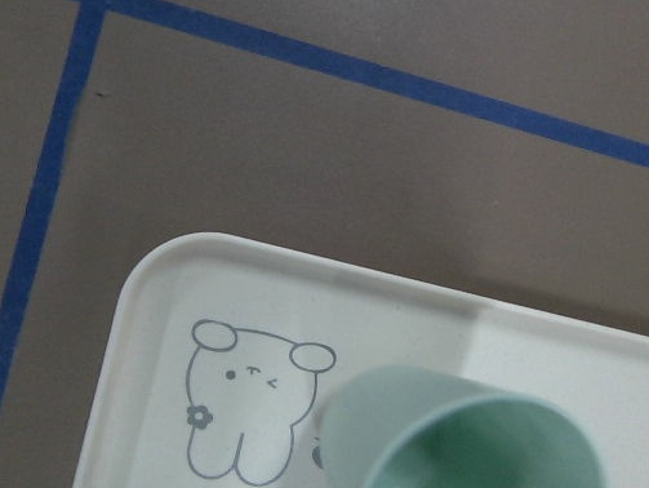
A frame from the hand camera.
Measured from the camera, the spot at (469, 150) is 258 mm away.
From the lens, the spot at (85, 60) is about 235 mm away.
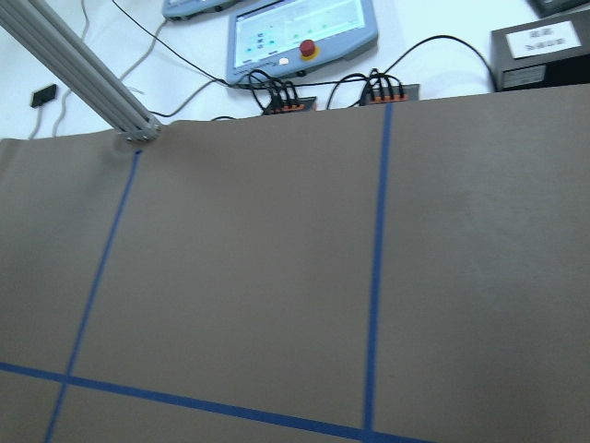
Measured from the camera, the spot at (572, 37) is 540 mm away.
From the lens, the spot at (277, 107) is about 728 mm away.
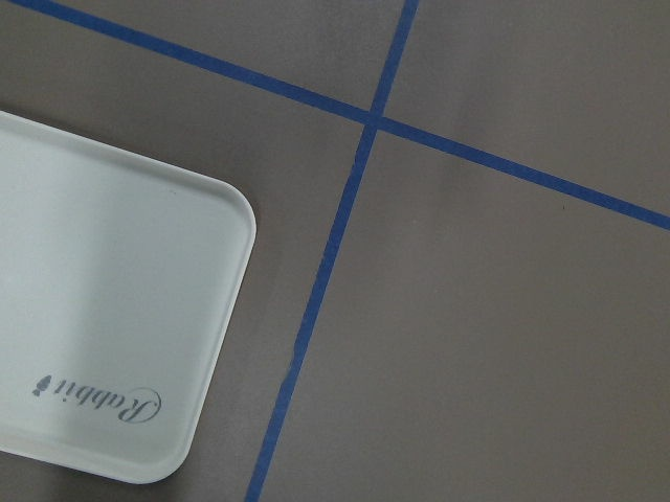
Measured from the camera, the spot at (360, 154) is 362 mm away.
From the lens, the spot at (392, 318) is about 370 mm away.
